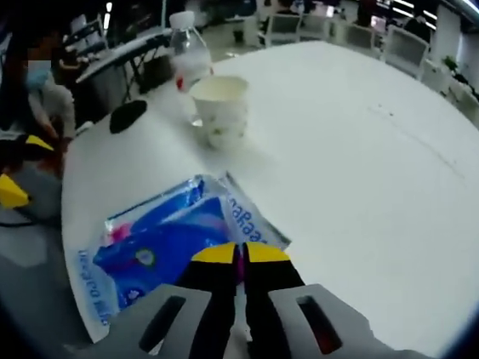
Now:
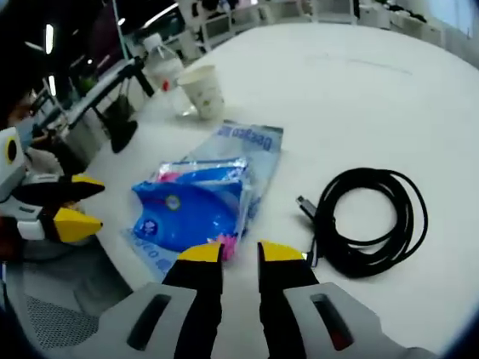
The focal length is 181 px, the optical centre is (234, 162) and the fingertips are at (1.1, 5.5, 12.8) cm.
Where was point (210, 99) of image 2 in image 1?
[224, 129]
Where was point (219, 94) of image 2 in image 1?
[240, 126]
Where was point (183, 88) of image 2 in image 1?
[194, 101]
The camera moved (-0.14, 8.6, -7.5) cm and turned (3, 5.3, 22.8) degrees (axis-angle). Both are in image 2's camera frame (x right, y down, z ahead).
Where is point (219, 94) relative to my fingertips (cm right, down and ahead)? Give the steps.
In image 1: (240, 126)
Lens distortion: too large to triangulate
Depth by eye ≈ 28.7 cm
Right of the camera ≈ -2.5 cm
Down from the camera ≈ -11.4 cm
Offset = (right, down, depth) − fingertips = (-2.5, -11.4, 28.7) − (1.1, 5.5, 12.8) = (-3.6, -16.9, 15.9) cm
Between the fingers? no
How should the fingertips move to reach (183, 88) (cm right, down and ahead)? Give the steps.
In image 1: (194, 101)
Lens distortion: too large to triangulate
Depth by eye ≈ 26.7 cm
Right of the camera ≈ -8.3 cm
Down from the camera ≈ -11.8 cm
Offset = (right, down, depth) − fingertips = (-8.3, -11.8, 26.7) − (1.1, 5.5, 12.8) = (-9.4, -17.3, 13.9) cm
Between the fingers? no
